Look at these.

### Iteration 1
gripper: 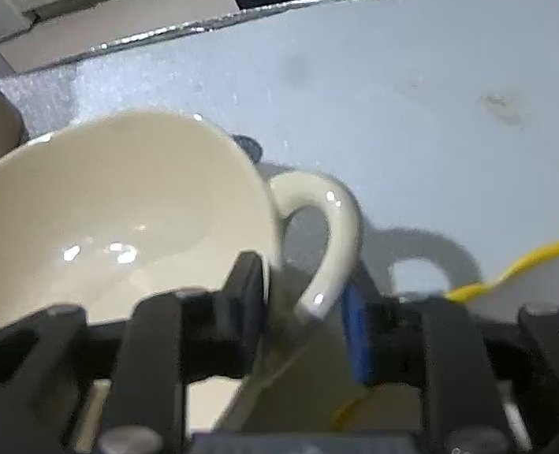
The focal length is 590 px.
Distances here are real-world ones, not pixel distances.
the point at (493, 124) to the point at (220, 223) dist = 12.8 cm

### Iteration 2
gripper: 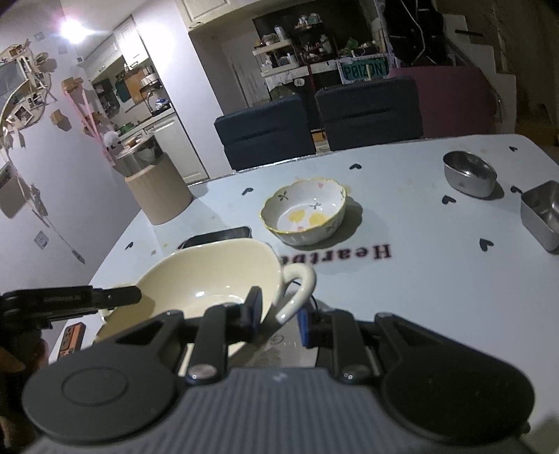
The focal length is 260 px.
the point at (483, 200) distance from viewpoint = 34.8 cm
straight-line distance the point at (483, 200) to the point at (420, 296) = 23.8 cm
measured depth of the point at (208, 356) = 6.3 cm

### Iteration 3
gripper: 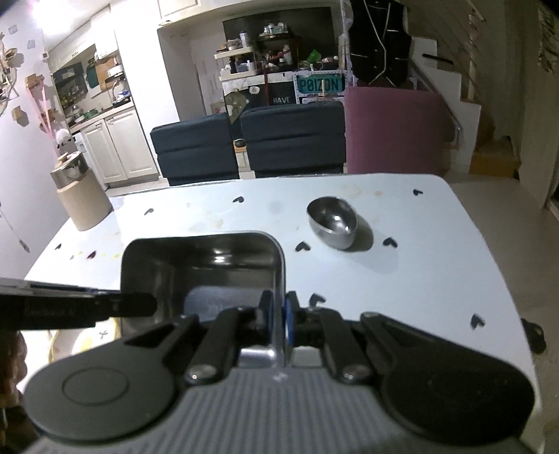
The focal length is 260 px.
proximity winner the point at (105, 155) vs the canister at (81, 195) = The canister at (81, 195)
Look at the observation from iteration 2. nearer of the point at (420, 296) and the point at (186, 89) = The point at (420, 296)
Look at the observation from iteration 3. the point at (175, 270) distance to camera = 19.3 cm
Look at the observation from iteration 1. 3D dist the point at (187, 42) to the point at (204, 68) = 4.1 cm
